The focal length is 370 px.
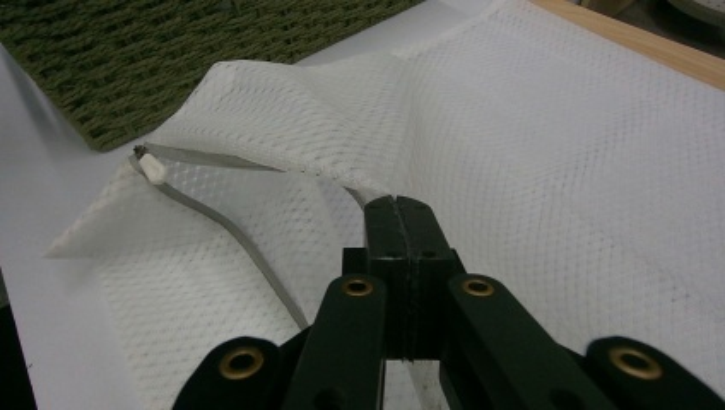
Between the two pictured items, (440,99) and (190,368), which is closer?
(190,368)

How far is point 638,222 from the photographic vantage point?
0.765ft

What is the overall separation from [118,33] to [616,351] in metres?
0.31

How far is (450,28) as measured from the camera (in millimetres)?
378

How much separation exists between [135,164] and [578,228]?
266mm

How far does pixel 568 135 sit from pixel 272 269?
0.776 feet

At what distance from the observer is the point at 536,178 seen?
10.18 inches

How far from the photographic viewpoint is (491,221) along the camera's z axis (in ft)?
0.79

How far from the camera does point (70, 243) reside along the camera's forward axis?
0.22 metres

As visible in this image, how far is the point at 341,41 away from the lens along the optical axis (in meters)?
0.37

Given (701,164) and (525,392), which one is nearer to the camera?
(525,392)

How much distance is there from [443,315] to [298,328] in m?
0.14

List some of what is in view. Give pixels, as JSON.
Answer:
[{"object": "mesh fabric", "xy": [548, 171]}]

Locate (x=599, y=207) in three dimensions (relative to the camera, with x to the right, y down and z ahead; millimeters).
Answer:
(155, 2, 241)

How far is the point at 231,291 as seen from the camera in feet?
0.72

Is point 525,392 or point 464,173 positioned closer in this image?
point 525,392

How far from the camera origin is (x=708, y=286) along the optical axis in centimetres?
20.7

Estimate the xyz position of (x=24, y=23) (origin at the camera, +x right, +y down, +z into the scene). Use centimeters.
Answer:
(-19.8, -10.7, 21.8)
